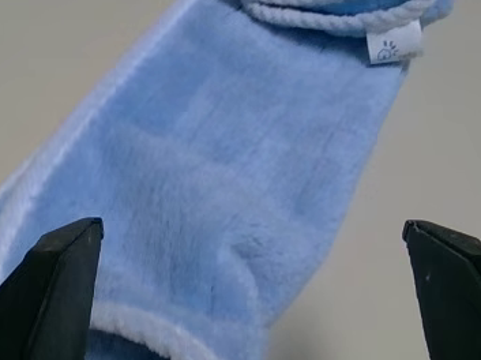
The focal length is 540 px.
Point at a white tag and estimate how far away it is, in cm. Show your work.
Location: (398, 44)
Opposite edges: (368, 51), (421, 37)
Apparent size = √((421 − 368)² + (51 − 37)²) = 55 px
Physical size ≈ 2.1 cm
Depth = focal length × physical size / apparent size = 540 × 2.1 / 55 = 20.6 cm
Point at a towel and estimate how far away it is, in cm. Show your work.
Location: (217, 153)
Opposite edges: (96, 88), (341, 220)
Apparent size = √((341 − 96)² + (220 − 88)²) = 278 px
Physical size ≈ 10.7 cm
Depth = focal length × physical size / apparent size = 540 × 10.7 / 278 = 20.8 cm
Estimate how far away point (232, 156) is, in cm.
20.2
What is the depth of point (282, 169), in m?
0.198
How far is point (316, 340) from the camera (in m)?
0.170
